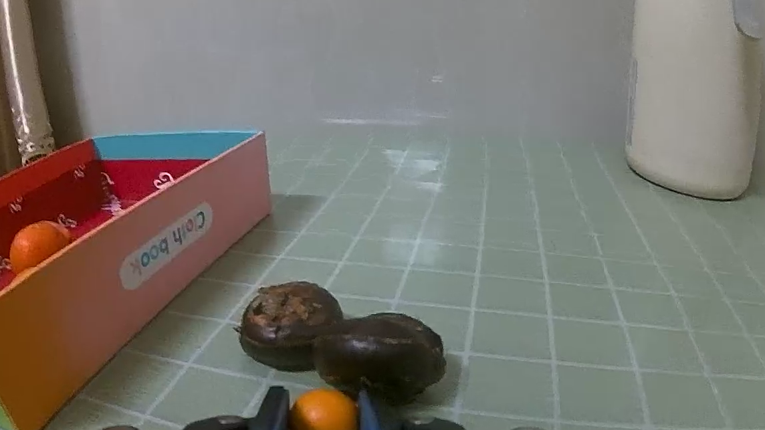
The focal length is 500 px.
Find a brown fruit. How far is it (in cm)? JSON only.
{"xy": [282, 319], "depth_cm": 18.6}
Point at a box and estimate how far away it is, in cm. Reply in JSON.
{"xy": [152, 208], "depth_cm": 21.8}
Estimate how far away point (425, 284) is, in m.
0.243
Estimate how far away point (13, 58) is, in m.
0.563
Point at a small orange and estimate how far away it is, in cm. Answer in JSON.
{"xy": [37, 241], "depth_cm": 25.1}
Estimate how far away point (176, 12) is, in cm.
53.9
